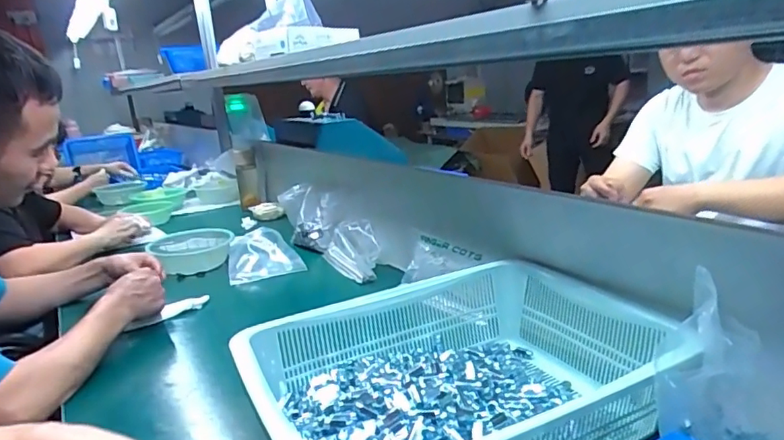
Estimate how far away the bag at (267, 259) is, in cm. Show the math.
Edge pixels: (229, 282), (306, 266)
Real size ≈ 18.0 cm
Apparent size = √((306 − 229)² + (282 − 266)²) = 79 px
Focal length ≈ 540 px
Depth = focal length × real size ÷ apparent size = 540 × 18.0 ÷ 79 = 123.0 cm
